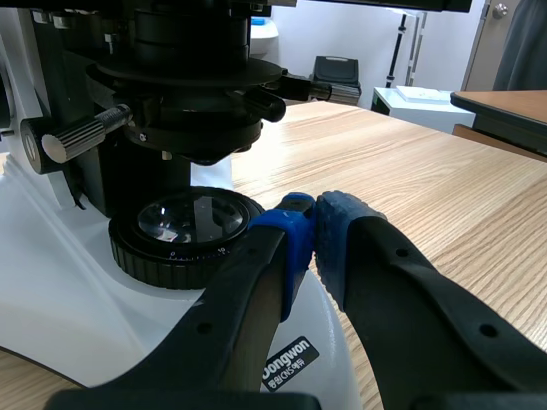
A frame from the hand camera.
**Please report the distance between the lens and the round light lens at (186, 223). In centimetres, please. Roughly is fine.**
approx. 16 cm

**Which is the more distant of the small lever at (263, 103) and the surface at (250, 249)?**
the small lever at (263, 103)

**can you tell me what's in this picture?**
a black gripper with blue-wrapped tips is in front of a microscope with a white base, on a wood-grain table in a room.

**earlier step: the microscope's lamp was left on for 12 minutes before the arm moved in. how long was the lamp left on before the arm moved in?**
12 minutes

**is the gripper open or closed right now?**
closed, tips touching

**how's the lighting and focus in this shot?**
it's brightly lit and mostly clear, with the background a bit softer.

